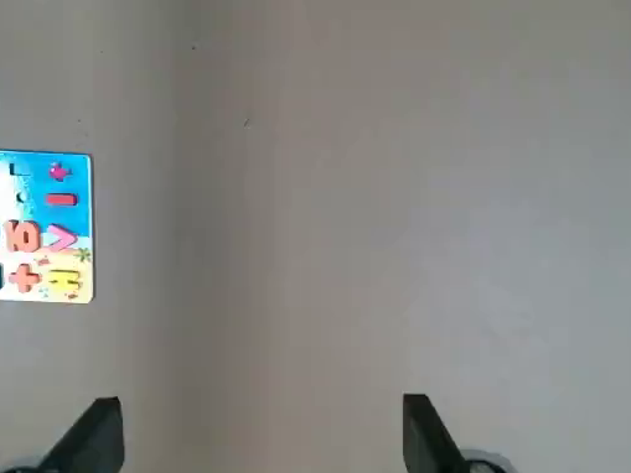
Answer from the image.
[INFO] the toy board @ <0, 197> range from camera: 54 centimeters
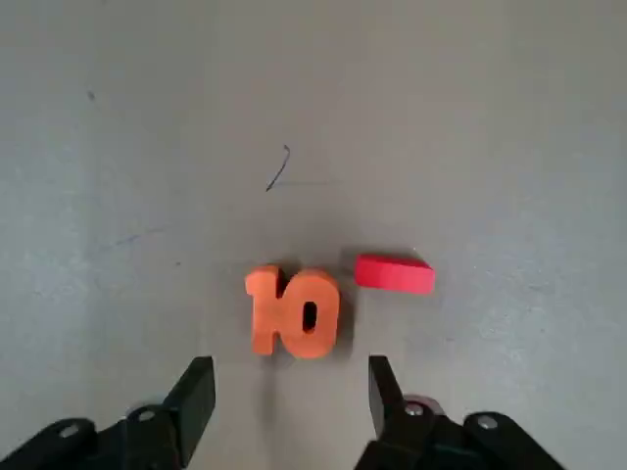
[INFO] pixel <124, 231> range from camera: 17 centimeters
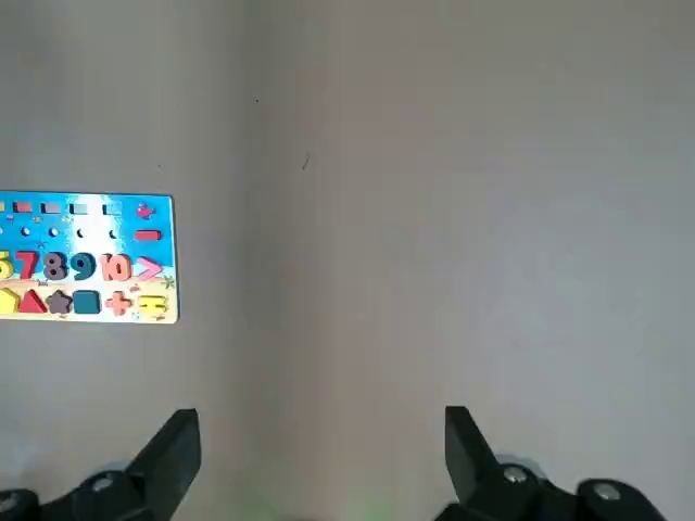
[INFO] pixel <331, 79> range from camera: 53 centimeters
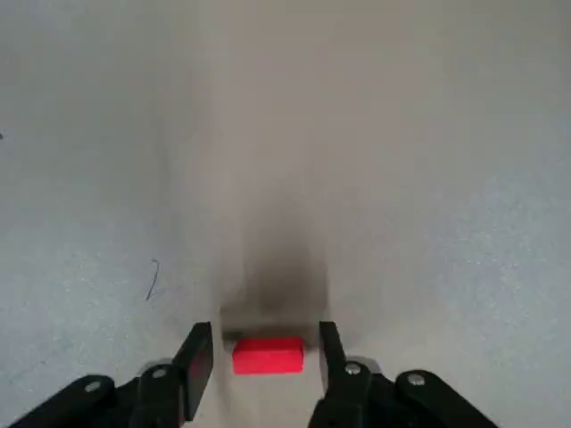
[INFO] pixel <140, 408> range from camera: 8 centimeters
